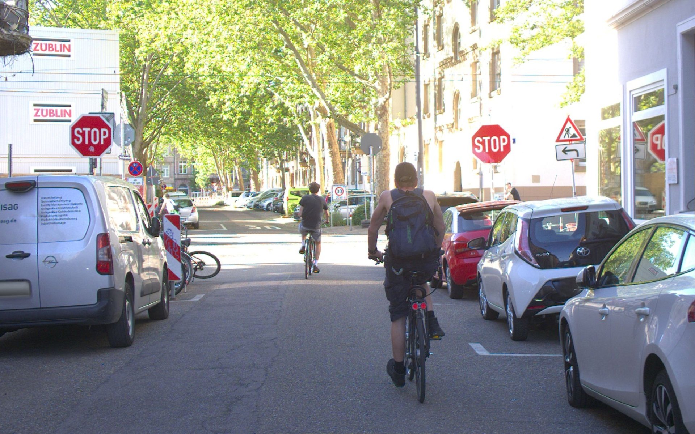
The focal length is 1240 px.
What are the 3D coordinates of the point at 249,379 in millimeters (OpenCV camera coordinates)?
(-789, 1365, 10172)

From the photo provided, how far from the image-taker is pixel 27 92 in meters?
53.0

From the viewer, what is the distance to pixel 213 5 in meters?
52.9

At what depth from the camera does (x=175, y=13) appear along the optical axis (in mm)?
63245

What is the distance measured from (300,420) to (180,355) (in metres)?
3.74

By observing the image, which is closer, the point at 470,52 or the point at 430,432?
the point at 430,432

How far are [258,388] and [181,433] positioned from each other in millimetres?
1858

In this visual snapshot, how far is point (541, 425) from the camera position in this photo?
845cm

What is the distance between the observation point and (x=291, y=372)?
1071cm

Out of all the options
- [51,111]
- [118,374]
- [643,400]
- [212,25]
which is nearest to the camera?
[643,400]

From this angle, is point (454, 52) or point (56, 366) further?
point (454, 52)

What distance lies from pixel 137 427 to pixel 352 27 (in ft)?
149

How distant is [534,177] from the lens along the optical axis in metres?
49.2

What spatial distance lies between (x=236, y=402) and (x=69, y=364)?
3.25 meters

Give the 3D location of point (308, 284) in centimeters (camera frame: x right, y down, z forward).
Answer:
(-62, 123, 2133)

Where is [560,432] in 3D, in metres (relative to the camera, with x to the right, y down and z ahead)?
(1.42, 1.44, 8.17)

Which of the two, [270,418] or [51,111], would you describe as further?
[51,111]

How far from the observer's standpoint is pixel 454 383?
33.5ft

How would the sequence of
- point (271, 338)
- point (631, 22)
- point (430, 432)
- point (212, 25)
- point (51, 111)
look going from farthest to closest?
point (212, 25)
point (51, 111)
point (631, 22)
point (271, 338)
point (430, 432)

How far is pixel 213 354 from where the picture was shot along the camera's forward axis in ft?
39.0

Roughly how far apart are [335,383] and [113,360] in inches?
112

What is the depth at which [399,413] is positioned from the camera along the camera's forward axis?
882cm

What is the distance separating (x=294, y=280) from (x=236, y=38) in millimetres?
27843
